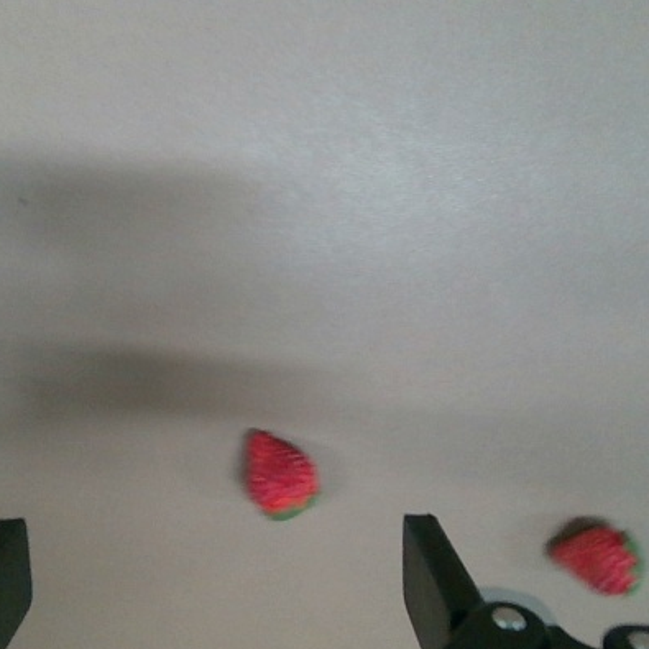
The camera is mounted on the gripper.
Approach-axis distance from fingertips to the small red strawberry located at (281, 480), please. Report lengths in cm. 10.3 centimeters
How far should the hand move laterally to line up with the small red strawberry located at (281, 480)? Report lengths in cm. Right: 2.2 centimeters
